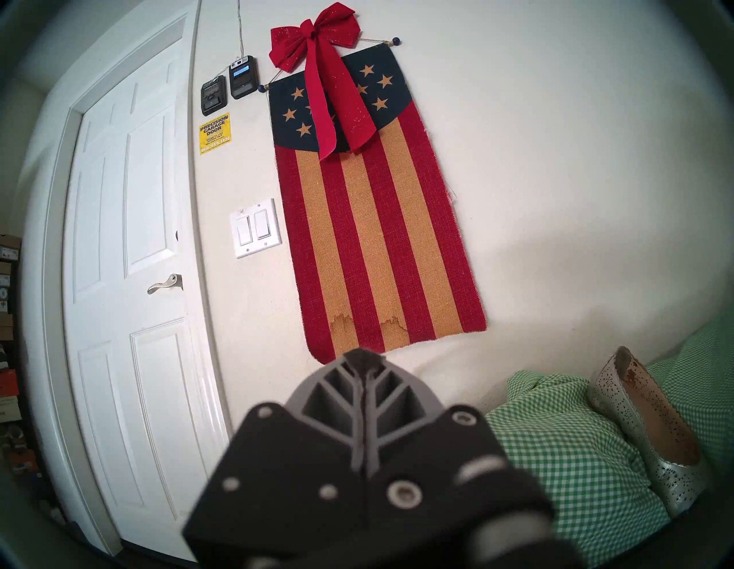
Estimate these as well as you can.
For this image, determine the depth of the striped wall banner near (373, 222).
Options: 57.0 centimeters | 119.5 centimeters
57.0 centimeters
For pixel (239, 78) and pixel (221, 420), which is farther from the camera?
Options: pixel (221, 420) | pixel (239, 78)
pixel (239, 78)
Work out how far pixel (398, 315) is from the camera's viewpoint.
Options: 103.1 centimeters | 53.8 centimeters
53.8 centimeters
Give the depth of pixel (425, 254) relative to the camera.
Options: 83.1 centimeters | 54.2 centimeters | 35.3 centimeters
54.2 centimeters
